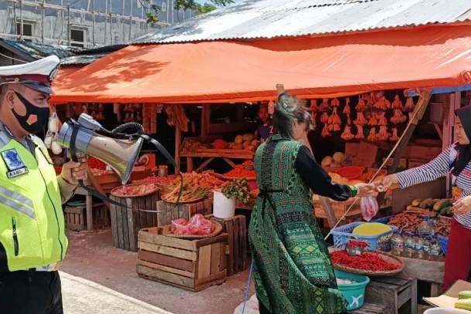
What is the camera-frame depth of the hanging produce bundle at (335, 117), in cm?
828.1
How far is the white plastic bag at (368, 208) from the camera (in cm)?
521.5
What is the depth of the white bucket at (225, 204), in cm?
696.9
